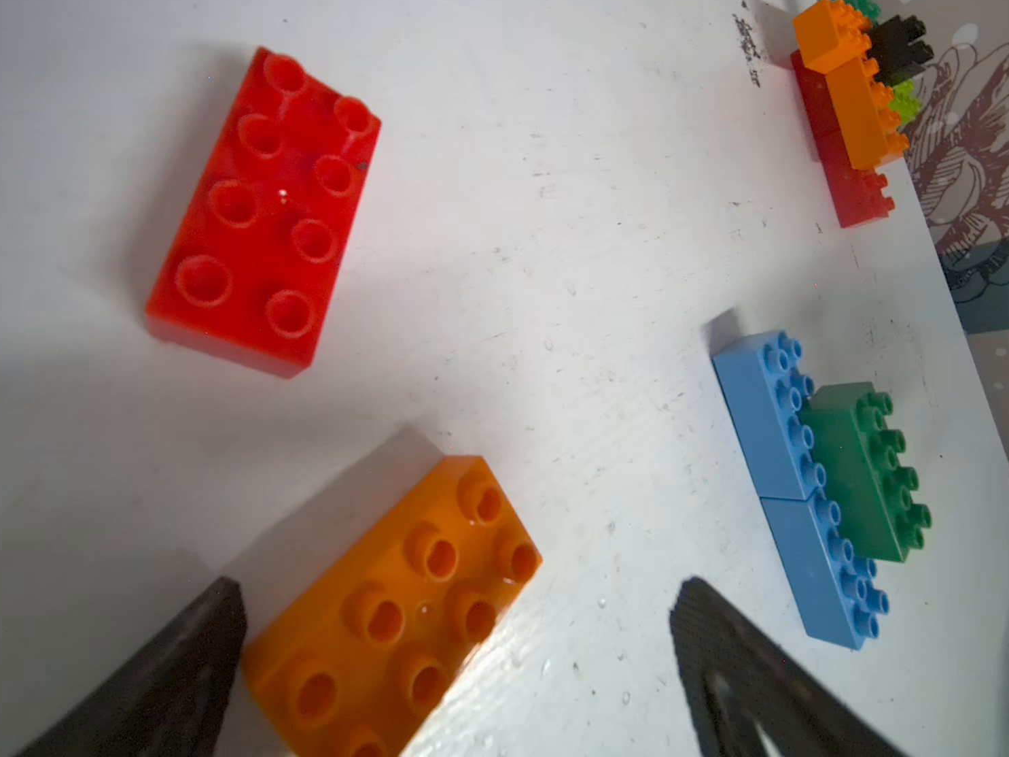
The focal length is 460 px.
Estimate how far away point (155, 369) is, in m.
0.10
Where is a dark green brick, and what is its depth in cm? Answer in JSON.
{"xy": [859, 446], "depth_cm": 18.7}
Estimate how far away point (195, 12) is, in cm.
11.7
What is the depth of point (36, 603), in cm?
8.2
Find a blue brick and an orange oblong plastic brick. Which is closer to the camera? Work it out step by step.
Blue brick: pixel (836, 596), depth ≈ 19.1 cm
Orange oblong plastic brick: pixel (357, 659), depth ≈ 9.0 cm
Comparison: 9.0 < 19.1
Closer: orange oblong plastic brick
